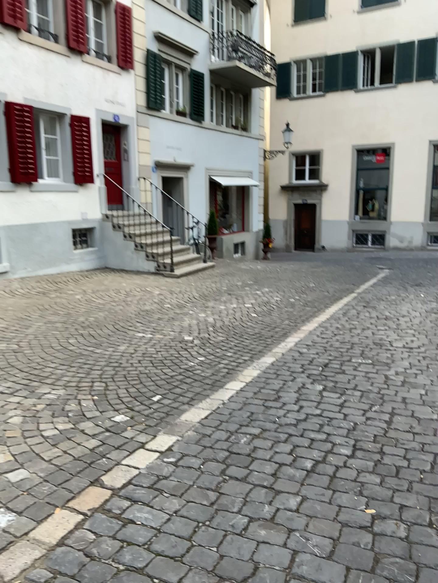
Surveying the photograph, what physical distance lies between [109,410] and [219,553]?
1.55 metres

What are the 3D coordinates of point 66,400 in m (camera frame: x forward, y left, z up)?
(3.34, 1.06, -0.76)

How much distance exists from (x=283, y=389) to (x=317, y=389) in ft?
0.84

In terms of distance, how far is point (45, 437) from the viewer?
279cm

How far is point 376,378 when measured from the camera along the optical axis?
391cm

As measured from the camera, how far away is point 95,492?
2.29 meters

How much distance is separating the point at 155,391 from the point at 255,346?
1.58 meters

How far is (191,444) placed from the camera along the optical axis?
9.11 feet

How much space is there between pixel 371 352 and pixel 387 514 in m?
2.63

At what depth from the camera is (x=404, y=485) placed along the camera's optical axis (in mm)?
2342

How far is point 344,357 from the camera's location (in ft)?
14.7

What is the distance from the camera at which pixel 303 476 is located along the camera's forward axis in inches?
95.2

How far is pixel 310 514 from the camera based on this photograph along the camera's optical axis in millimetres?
2107

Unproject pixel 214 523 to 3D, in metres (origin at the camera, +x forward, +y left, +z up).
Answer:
(2.05, 0.02, -0.99)

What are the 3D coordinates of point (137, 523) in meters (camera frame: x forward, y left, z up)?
(2.06, 0.35, -0.99)

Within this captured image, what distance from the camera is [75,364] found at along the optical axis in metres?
4.15

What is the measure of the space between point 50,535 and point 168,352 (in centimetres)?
264
